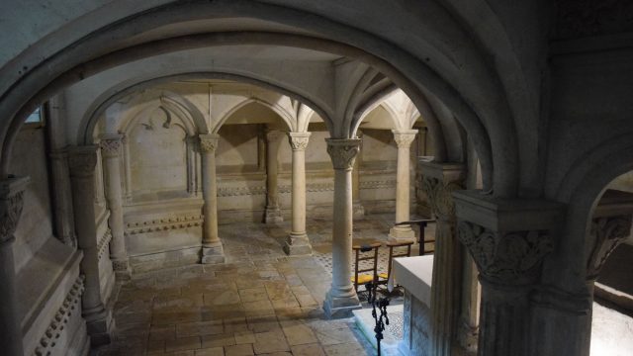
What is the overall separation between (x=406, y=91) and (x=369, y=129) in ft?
30.9

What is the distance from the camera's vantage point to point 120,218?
832cm

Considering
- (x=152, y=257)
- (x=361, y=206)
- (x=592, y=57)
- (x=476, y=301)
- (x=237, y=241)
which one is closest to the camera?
(x=592, y=57)

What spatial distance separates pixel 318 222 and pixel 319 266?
3618mm

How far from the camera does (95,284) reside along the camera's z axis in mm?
6148

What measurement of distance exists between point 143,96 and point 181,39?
15.7 feet

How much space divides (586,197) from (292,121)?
7.31 metres

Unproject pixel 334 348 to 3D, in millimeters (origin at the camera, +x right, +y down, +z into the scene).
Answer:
(224, 2086, 5980)

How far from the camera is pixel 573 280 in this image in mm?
2641

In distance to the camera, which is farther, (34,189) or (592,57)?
(34,189)

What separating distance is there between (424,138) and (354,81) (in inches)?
310

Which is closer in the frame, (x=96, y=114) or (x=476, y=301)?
(x=476, y=301)

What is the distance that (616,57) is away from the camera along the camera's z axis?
2.38 meters

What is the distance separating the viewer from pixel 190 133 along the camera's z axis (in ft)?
30.3

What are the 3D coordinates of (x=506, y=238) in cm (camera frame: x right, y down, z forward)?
(103, 33, 264)

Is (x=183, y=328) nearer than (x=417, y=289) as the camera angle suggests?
No

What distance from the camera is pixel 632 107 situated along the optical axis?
235 centimetres

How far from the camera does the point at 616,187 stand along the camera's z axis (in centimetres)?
557

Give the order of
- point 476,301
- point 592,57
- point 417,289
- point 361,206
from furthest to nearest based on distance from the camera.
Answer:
point 361,206 → point 417,289 → point 476,301 → point 592,57

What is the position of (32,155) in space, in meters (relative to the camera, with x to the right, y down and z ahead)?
(-2.96, -0.23, 5.09)

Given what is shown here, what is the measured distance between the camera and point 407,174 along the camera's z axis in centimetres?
1030

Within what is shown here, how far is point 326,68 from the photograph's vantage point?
22.3 ft

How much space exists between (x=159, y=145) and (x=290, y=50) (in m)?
4.45
